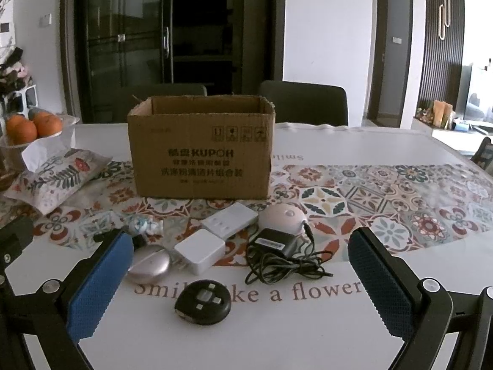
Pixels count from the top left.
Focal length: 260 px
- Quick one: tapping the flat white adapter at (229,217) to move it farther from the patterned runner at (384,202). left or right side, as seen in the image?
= right
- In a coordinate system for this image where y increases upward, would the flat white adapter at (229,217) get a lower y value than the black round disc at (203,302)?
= no
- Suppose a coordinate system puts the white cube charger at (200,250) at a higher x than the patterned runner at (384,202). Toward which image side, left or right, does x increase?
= left
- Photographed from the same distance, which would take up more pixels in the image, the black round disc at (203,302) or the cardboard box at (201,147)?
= the cardboard box
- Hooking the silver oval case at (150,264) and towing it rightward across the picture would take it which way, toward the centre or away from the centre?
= toward the centre
